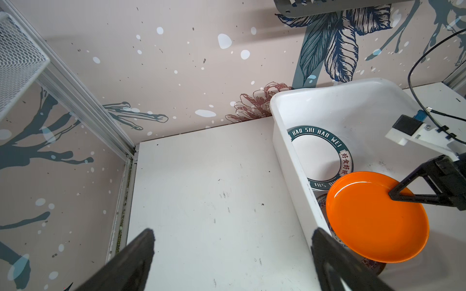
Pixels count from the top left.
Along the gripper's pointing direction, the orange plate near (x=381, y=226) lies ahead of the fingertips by 0.146 m.
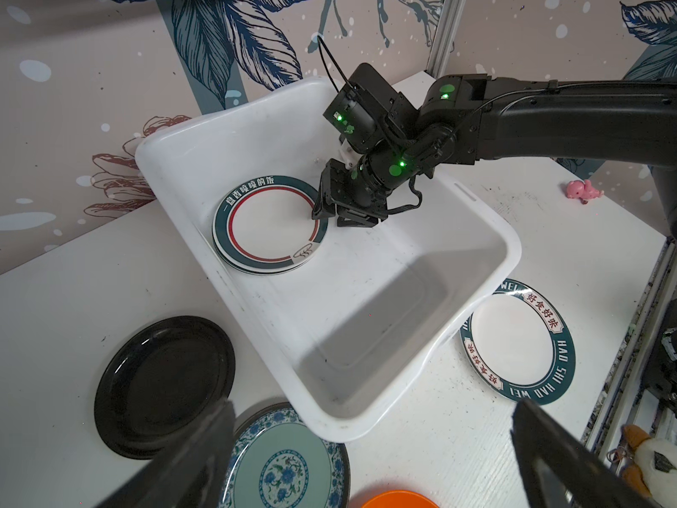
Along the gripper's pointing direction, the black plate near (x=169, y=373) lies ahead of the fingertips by 0.198 m.
